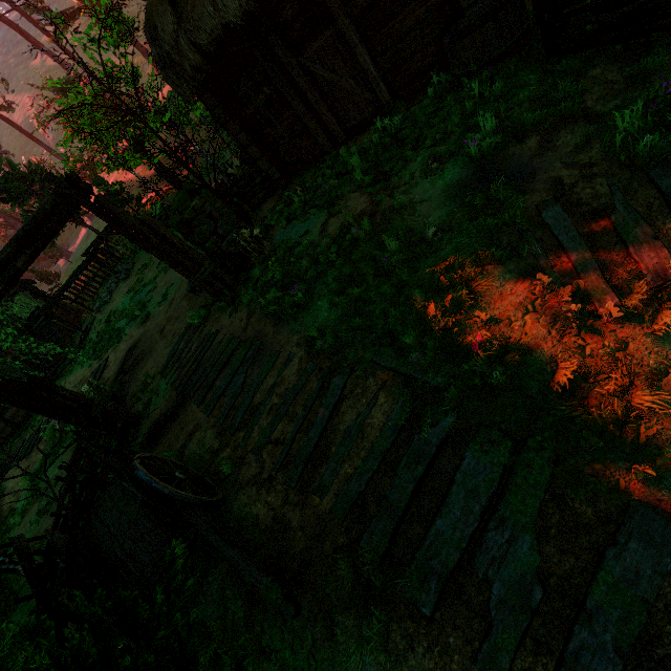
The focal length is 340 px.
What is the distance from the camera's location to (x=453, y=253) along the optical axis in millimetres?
4031

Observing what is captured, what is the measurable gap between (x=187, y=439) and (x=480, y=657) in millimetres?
4918

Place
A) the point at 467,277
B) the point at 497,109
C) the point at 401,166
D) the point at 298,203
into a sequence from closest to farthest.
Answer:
1. the point at 467,277
2. the point at 497,109
3. the point at 401,166
4. the point at 298,203

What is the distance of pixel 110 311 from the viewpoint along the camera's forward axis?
1548 centimetres

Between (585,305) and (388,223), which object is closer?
(585,305)

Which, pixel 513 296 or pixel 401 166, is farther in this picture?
pixel 401 166

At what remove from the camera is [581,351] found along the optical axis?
261cm

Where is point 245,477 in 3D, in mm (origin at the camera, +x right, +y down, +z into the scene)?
(-1157, 1834, 4332)

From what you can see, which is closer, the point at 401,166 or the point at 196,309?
the point at 401,166

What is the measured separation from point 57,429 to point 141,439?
6.02 m

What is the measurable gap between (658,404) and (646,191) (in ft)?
6.39

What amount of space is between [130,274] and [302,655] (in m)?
18.1

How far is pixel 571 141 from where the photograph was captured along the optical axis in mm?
3770

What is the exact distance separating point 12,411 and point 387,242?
64.8 feet

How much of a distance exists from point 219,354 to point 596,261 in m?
5.99

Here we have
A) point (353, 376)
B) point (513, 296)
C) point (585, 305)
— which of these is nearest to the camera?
point (585, 305)

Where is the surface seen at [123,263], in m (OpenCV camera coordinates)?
(-11.02, -3.73, 17.42)

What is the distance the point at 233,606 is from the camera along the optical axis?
10.9ft

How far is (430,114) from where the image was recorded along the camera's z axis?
6199 millimetres

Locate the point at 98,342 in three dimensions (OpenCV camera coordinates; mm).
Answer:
(-9926, 285, 14023)

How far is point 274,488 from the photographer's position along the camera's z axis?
3932 mm

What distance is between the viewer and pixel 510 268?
135 inches

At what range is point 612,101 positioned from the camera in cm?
371
